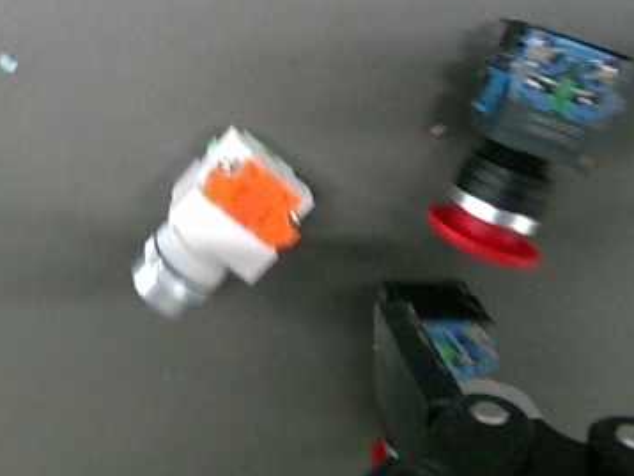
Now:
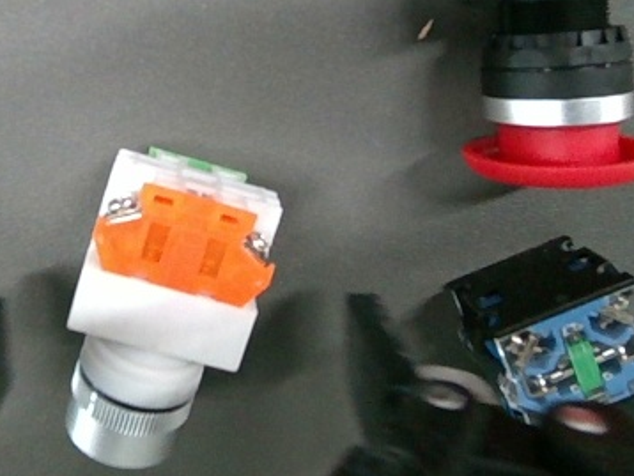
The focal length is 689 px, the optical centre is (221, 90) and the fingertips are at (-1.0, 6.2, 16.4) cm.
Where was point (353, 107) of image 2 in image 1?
[374, 155]
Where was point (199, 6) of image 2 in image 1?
[309, 57]
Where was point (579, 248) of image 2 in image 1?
[470, 294]
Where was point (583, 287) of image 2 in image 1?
[462, 315]
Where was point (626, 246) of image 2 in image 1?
[494, 302]
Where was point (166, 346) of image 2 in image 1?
[218, 251]
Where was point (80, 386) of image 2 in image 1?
[152, 252]
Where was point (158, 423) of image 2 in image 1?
[190, 295]
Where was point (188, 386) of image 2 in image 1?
[215, 280]
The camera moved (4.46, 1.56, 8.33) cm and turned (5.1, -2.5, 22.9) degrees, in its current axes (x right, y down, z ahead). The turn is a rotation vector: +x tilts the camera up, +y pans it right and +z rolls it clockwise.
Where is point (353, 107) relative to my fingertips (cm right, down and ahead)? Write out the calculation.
Match in image 1: (374, 155)
Lens distortion: small
With the camera's turn undone = (374, 155) rotated by (-5.1, 2.5, -22.9) degrees = (432, 145)
Shift in x = 432 - 353 = 79 px
Pixels from centre = 432 - 221 = 211 px
Depth = (focal length × move right - pixels from centre × move ahead) / shift = (689 × 4.46 - 211 × 8.33) / 79 = (3072.94 - 1757.63) / 79 = 1315.31 / 79 = 16.6 cm
Right of the camera = (x - centre x) × depth / focal length = (353 - 221) × 16.6 / 689 = 3.2 cm
Down from the camera = (y - centre y) × depth / focal length = (107 - 90) × 16.6 / 689 = 0.4 cm
Offset = (right, down, depth) - fingertips = (3.2, 0.4, 16.6) - (-1.0, 6.2, 16.4) = (4.2, -5.8, 0.2) cm
Between the fingers? no
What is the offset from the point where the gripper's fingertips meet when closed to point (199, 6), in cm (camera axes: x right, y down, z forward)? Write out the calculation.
Match in image 1: (309, 57)
Lens distortion: small
With the camera's turn undone = (309, 57) rotated by (-5.1, 2.5, -22.9) degrees = (331, 79)
Shift in x = 331 - 199 = 132 px
Pixels from centre = 331 - 221 = 110 px
Depth = (focal length × move right - pixels from centre × move ahead) / shift = (689 × 4.46 - 110 × 8.33) / 132 = (3072.94 - 916.3) / 132 = 2156.64 / 132 = 16.3 cm
Right of the camera = (x - centre x) × depth / focal length = (199 - 221) × 16.3 / 689 = -0.5 cm
Down from the camera = (y - centre y) × depth / focal length = (6 - 90) × 16.3 / 689 = -2.0 cm
Offset = (right, down, depth) - fingertips = (-0.5, -2.0, 16.3) - (-1.0, 6.2, 16.4) = (0.5, -8.2, -0.1) cm
Between the fingers? no
